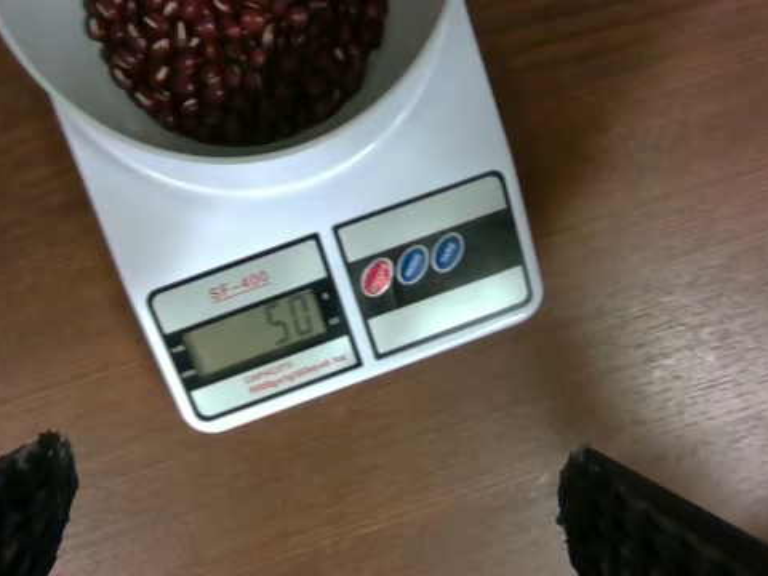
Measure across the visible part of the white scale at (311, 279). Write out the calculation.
Physical size ≈ 15.2 cm
Edge pixels: (119, 271), (507, 152)
Size in the image = √((507 - 119)² + (271 - 152)²) = 406 px
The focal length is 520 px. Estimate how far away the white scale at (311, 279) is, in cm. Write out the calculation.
Distance = focal length × physical size / size in the image = 520 × 15.2 / 406 = 19.5 cm
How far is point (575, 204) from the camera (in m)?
0.224
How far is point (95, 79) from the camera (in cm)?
15.2
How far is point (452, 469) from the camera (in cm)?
22.9
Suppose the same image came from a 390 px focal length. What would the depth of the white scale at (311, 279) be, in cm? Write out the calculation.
Distance = focal length × physical size / size in the image = 390 × 15.2 / 406 = 14.6 cm
